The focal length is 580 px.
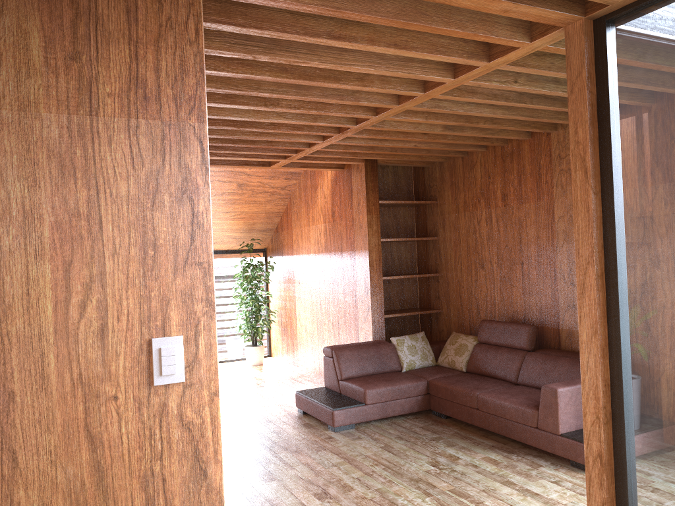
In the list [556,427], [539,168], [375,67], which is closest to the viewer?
[375,67]

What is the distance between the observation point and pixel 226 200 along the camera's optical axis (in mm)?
7153

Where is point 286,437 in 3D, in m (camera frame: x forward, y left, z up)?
(4.52, 0.47, -1.40)

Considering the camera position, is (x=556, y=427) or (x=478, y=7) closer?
(x=478, y=7)

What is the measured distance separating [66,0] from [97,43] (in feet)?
0.40

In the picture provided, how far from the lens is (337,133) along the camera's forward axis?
437cm

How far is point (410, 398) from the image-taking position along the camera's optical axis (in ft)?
16.1

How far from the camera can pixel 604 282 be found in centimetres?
240

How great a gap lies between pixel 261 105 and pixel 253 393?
3521 mm

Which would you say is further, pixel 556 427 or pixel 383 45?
pixel 556 427

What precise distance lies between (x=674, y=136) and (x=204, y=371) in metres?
1.84

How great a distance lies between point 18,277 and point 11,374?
0.77ft

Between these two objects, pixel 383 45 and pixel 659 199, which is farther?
pixel 383 45

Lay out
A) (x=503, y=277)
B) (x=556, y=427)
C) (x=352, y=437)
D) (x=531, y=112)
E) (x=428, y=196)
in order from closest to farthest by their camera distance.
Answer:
(x=556, y=427)
(x=531, y=112)
(x=352, y=437)
(x=503, y=277)
(x=428, y=196)

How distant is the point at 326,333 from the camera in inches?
262

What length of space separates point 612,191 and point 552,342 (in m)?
2.67

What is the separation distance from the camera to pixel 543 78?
3.43m

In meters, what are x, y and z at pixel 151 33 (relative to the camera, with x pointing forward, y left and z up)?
(1.58, 0.53, 0.60)

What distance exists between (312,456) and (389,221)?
295 centimetres

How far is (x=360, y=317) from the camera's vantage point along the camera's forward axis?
5.92 m

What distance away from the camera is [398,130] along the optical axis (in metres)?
4.35

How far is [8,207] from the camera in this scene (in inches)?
55.6

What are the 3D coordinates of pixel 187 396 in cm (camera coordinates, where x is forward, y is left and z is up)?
(160, 44, -38)
